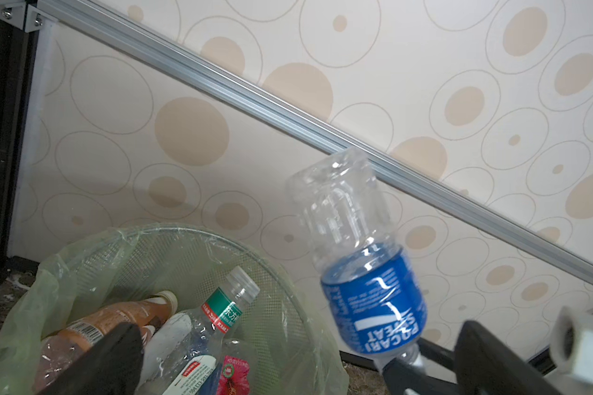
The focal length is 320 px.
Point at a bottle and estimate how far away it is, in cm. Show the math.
Position in the image: (371, 287)
Endpoints: (321, 282), (403, 250)
Size in pixels = √((403 - 321)² + (282 - 250)²) = 88 px
Actual size ≈ 5.8 cm
Depth = focal length × actual size / size in pixels = 320 × 5.8 / 88 = 21.1 cm
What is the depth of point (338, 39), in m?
0.41
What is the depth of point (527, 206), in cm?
57.3
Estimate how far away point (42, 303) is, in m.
0.24
